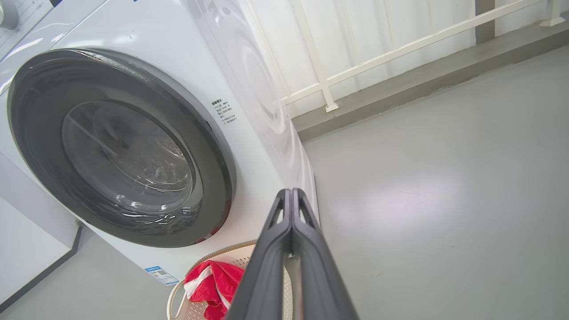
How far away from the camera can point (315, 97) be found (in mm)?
1255

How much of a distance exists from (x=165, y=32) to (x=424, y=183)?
0.741 metres

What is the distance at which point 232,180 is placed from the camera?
44.3 cm

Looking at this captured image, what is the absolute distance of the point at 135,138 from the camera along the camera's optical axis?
472 millimetres

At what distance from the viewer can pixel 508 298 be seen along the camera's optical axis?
0.353 meters

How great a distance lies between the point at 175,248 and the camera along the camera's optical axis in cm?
62.6

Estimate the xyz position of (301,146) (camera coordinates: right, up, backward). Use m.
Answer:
(0.071, 0.048, -0.801)

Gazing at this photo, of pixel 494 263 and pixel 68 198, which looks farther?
pixel 68 198

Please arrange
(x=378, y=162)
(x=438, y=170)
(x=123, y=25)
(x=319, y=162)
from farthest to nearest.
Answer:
(x=319, y=162) > (x=378, y=162) > (x=438, y=170) > (x=123, y=25)

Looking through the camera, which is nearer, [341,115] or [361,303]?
[361,303]

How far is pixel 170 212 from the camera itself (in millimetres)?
550

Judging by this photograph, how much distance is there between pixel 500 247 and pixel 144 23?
0.778 meters

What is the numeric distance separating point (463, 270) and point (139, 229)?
744mm

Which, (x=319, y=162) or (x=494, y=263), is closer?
(x=494, y=263)

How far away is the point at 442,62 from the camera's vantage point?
1.124 meters

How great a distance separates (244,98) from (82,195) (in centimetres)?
47.7

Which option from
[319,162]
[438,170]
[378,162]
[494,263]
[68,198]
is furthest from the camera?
[319,162]

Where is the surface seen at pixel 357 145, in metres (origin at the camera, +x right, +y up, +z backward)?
(0.346, 0.065, -0.995)

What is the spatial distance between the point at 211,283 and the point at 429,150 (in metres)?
0.810

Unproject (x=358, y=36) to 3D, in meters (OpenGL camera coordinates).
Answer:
(0.392, 0.630, -1.101)

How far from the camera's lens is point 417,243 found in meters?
0.512

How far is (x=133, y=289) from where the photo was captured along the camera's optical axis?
2.857 feet

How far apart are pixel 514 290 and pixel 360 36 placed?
1138mm
